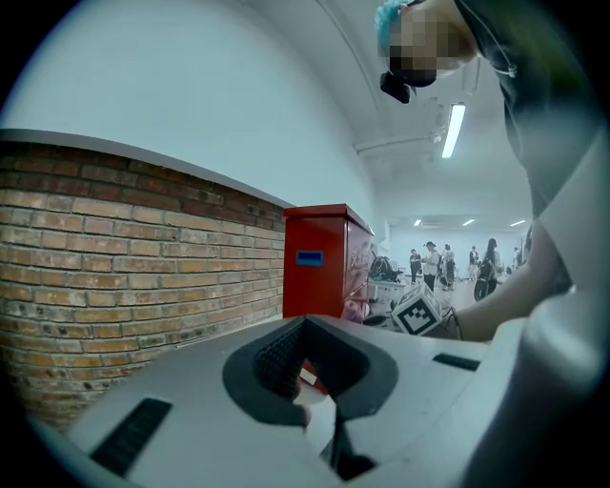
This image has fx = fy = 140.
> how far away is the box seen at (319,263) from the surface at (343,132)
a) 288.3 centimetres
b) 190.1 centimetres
b) 190.1 centimetres
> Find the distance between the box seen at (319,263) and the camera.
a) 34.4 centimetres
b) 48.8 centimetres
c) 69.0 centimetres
a) 34.4 centimetres
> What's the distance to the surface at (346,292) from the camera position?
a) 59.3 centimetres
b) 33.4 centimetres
b) 33.4 centimetres
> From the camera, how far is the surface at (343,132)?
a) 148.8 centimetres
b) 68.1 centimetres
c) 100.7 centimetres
a) 148.8 centimetres
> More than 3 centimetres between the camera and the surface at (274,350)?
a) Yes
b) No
a) Yes
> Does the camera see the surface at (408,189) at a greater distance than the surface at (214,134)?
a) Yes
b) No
a) Yes
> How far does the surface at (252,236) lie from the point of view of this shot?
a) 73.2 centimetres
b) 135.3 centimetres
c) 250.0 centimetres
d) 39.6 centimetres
a) 73.2 centimetres
